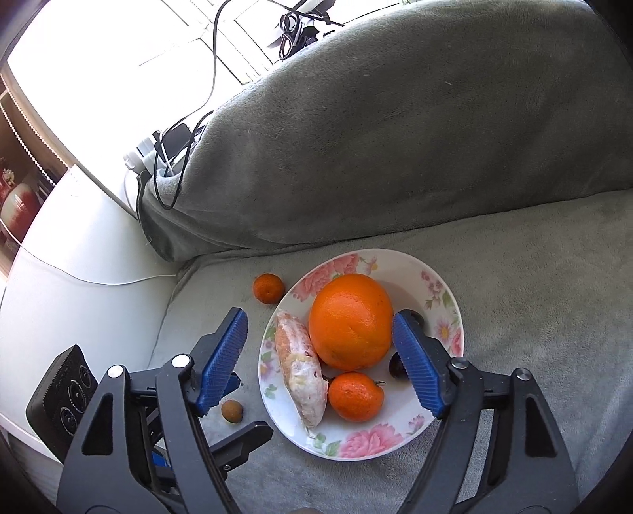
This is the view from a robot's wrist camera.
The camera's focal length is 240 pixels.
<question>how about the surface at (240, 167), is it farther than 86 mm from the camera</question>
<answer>Yes</answer>
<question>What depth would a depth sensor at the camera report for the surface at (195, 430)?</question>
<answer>The surface at (195, 430) appears at a camera distance of 46 mm.</answer>
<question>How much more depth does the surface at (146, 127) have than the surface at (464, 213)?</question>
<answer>In this image, the surface at (146, 127) is behind the surface at (464, 213) by roughly 234 mm.</answer>
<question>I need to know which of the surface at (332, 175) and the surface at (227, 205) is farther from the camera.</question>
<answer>Between the surface at (332, 175) and the surface at (227, 205), the one lying at greater depth is the surface at (227, 205).</answer>
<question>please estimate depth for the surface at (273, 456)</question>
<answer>The depth of the surface at (273, 456) is 168 mm.</answer>
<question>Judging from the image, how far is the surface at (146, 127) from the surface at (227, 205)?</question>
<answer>Between the surface at (146, 127) and the surface at (227, 205), the distance is 452 mm.</answer>
